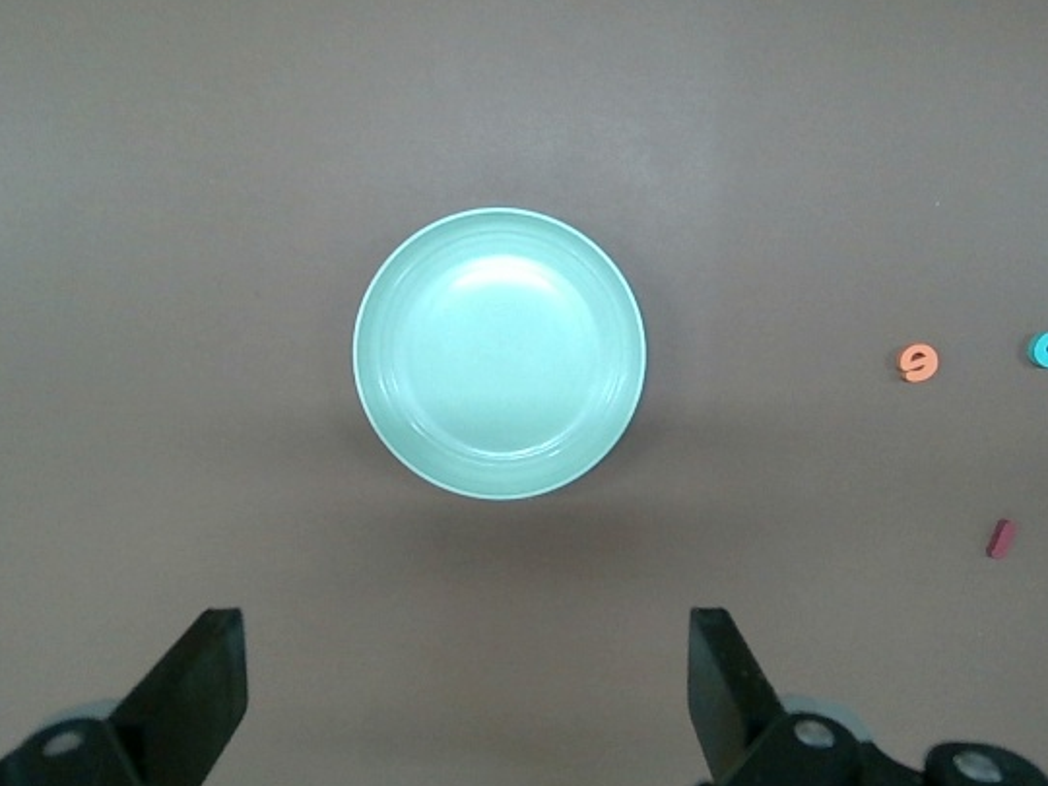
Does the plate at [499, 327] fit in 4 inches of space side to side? no
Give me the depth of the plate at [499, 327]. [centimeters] 52.7 centimeters
